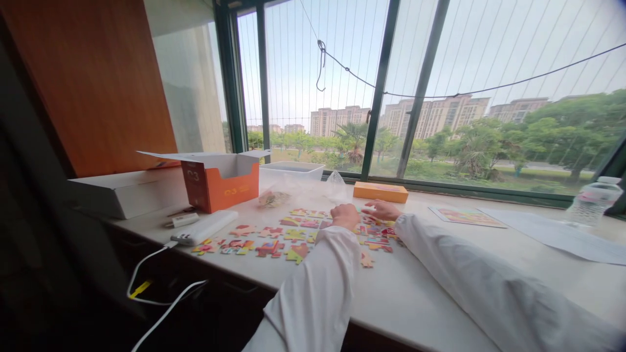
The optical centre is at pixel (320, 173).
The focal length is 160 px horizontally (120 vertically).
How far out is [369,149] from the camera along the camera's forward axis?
83.0cm

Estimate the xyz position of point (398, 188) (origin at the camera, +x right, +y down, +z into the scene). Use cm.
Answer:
(36.4, 9.5, 72.7)

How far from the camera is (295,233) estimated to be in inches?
16.34

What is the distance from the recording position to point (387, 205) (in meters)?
0.494

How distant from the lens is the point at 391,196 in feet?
2.166

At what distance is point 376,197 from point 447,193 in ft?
1.589

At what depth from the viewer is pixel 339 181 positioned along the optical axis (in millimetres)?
770

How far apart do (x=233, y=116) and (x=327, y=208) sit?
104.4 centimetres

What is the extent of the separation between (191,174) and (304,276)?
0.502m

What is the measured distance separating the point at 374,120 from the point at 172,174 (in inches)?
37.79

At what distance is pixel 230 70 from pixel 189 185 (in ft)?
3.187

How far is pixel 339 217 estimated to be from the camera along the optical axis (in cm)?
39.4

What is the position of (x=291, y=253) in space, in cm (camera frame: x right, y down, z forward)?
(-6.5, 23.4, 34.1)

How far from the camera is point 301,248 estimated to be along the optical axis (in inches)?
14.17

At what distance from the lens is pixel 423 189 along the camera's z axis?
866 millimetres

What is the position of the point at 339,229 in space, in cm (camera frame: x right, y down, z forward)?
(4.0, 16.0, 33.3)

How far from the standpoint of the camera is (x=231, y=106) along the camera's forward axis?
40.31 inches
